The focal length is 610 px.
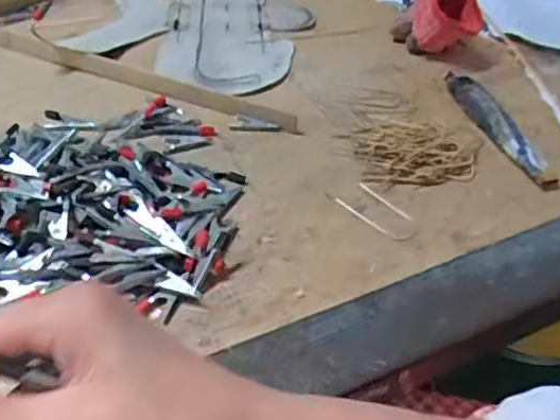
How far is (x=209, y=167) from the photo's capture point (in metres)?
0.485

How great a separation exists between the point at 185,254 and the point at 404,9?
442 millimetres

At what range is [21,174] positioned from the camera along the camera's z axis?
1.422 ft

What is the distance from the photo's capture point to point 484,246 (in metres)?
0.449

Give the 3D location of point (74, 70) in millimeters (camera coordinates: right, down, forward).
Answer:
(-193, -131, 571)

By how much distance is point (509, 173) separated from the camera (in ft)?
1.670

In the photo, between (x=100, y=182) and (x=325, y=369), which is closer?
(x=325, y=369)

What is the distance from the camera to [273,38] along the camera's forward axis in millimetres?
641

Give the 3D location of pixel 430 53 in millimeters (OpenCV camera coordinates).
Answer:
(154, -160, 626)

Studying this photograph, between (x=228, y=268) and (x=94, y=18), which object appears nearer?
(x=228, y=268)

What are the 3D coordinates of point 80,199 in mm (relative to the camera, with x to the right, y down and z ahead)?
(-137, -7, 416)

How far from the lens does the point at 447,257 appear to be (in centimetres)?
44.0

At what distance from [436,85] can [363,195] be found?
181 mm

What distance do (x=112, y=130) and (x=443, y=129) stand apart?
0.935 feet

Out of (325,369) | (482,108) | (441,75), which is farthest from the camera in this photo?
(441,75)

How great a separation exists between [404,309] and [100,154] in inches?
9.98

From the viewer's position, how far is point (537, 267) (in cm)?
43.6

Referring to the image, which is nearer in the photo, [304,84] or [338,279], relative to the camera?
[338,279]

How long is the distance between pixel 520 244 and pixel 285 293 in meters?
0.181

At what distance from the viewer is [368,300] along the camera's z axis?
40.3 cm

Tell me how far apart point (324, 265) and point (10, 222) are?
8.56 inches

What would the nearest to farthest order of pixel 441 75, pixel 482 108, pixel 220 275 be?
pixel 220 275
pixel 482 108
pixel 441 75

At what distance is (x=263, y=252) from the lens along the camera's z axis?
43.0cm
